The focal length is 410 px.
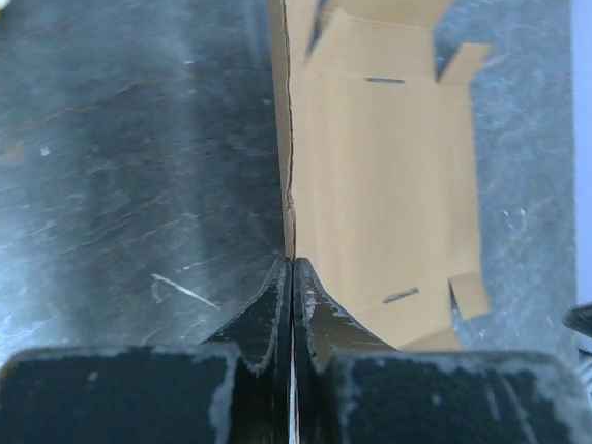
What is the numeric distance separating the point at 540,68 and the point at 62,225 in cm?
72.2

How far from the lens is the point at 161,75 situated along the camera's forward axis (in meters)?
0.328

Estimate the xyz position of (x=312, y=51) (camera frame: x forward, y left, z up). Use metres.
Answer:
(0.398, -0.016, 0.171)

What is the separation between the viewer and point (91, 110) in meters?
0.302

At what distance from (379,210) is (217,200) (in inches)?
7.40

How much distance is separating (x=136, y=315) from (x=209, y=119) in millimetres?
176

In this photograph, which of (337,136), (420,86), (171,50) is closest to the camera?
(171,50)

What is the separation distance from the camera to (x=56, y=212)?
0.293 m

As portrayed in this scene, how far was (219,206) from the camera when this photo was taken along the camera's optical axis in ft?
1.189

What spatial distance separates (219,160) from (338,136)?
0.131 meters

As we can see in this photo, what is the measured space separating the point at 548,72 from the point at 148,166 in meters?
0.671

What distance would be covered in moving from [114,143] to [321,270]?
0.743 ft

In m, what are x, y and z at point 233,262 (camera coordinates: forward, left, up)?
(0.372, 0.057, -0.037)

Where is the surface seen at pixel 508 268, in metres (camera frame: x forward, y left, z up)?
(0.624, -0.330, -0.072)

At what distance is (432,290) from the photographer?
20.30 inches

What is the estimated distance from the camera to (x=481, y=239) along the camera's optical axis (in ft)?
1.908

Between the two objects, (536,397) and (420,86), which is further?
(420,86)

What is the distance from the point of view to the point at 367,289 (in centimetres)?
45.3

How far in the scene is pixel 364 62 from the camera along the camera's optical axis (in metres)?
0.436

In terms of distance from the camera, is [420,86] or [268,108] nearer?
[268,108]

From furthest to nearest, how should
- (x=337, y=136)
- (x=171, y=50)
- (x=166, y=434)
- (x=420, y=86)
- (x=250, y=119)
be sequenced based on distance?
(x=420, y=86) > (x=337, y=136) > (x=250, y=119) > (x=171, y=50) > (x=166, y=434)

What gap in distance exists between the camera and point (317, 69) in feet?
1.322

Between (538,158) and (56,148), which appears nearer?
(56,148)
